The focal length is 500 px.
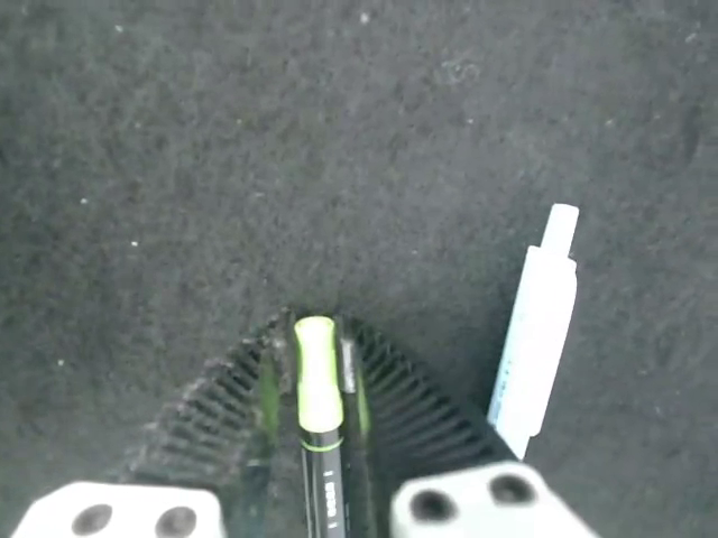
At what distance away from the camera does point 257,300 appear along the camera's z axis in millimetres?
120

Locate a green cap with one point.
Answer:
(318, 388)

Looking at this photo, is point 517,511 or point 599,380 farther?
point 599,380

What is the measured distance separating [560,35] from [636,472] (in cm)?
11.3

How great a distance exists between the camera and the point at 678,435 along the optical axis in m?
0.135

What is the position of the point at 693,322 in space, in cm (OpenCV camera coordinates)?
(8.1, 1.3, 12.7)

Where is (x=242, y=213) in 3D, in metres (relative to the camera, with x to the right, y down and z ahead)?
(-0.029, -0.013, 0.115)

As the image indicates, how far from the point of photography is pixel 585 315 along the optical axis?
12.5 centimetres

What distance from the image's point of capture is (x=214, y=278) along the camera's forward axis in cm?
11.8

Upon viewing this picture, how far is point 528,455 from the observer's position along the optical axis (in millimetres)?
134

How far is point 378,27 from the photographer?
0.106 m

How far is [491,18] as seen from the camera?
0.107m

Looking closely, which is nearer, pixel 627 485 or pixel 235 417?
pixel 235 417

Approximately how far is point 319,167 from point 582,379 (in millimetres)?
84

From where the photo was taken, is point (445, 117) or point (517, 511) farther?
point (445, 117)

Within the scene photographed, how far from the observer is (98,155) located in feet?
0.361

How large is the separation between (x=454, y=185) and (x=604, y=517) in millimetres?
102

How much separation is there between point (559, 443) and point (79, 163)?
134mm
